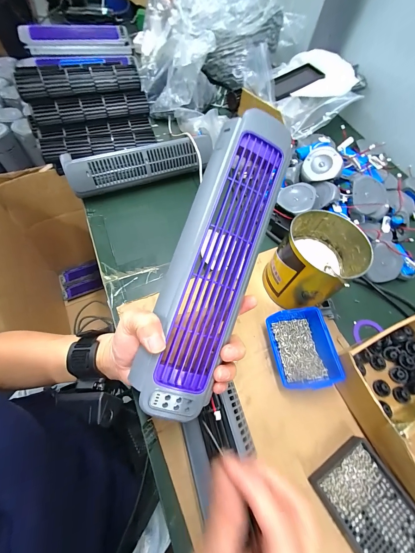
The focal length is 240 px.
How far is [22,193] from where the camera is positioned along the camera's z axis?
2.534ft

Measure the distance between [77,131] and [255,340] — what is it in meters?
0.53

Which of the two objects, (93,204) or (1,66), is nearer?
(93,204)

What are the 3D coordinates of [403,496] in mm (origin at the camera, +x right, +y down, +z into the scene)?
(238, 268, 293)

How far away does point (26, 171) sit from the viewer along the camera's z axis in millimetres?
757

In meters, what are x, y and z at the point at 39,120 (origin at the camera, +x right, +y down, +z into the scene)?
(-0.326, -0.303, 0.468)

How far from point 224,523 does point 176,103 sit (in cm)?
72.3

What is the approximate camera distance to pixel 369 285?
0.46 m

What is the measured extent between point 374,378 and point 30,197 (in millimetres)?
1020

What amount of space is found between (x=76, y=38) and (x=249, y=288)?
0.81 m

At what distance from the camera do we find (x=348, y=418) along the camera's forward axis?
343 millimetres

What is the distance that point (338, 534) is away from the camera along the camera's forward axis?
283mm

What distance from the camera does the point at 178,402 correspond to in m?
0.21

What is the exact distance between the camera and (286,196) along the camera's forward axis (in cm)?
49.1

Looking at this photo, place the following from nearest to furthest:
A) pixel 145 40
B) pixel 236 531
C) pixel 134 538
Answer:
pixel 236 531 < pixel 134 538 < pixel 145 40

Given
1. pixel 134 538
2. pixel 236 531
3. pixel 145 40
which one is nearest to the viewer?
pixel 236 531

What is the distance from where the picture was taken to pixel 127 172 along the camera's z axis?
48.2 centimetres

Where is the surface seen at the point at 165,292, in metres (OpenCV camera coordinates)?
(-0.039, 0.015, 0.224)

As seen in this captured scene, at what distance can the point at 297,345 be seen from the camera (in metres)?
0.38

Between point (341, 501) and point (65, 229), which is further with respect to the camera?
point (65, 229)

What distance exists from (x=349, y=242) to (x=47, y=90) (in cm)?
59.1

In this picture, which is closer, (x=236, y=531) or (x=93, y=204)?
(x=236, y=531)

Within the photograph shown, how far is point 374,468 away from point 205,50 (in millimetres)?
829
